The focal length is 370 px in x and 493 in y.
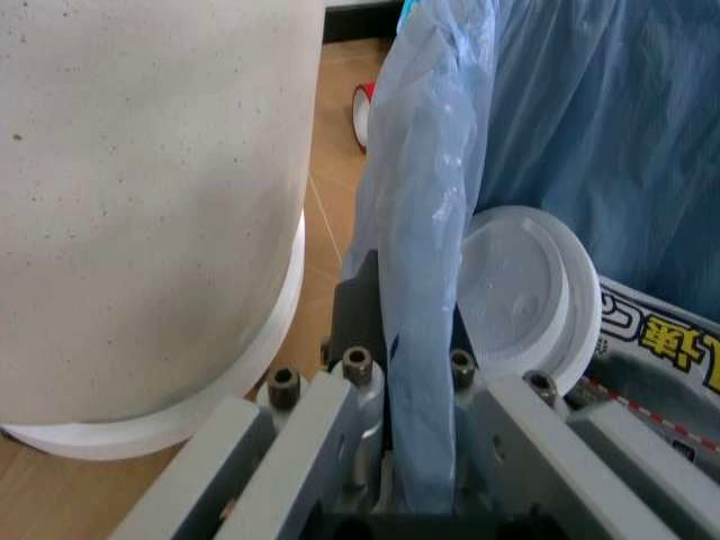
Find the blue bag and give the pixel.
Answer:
[423,282]

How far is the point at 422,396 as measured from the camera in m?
0.089

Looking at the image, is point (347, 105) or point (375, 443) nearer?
point (375, 443)

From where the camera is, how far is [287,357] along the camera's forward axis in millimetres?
521

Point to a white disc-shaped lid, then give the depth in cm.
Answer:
(529,297), 16.6 cm

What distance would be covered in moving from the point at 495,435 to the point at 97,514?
49.8 centimetres

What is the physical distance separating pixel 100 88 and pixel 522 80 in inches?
7.02

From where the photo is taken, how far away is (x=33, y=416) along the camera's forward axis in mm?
256

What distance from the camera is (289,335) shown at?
0.535 m

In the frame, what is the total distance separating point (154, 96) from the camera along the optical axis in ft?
0.472

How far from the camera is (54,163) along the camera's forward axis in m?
0.134

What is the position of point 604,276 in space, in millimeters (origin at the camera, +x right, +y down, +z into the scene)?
(128, 2, 189)

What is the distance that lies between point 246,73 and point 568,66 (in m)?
0.152

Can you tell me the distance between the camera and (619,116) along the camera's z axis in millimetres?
174

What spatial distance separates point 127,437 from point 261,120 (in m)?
0.285

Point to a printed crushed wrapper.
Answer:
(664, 350)

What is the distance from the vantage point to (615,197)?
18.4cm

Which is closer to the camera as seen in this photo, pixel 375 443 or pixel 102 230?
pixel 375 443

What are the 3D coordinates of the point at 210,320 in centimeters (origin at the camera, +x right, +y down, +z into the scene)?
(-10.9, 2.7, 27.1)

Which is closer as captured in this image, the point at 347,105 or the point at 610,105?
the point at 610,105
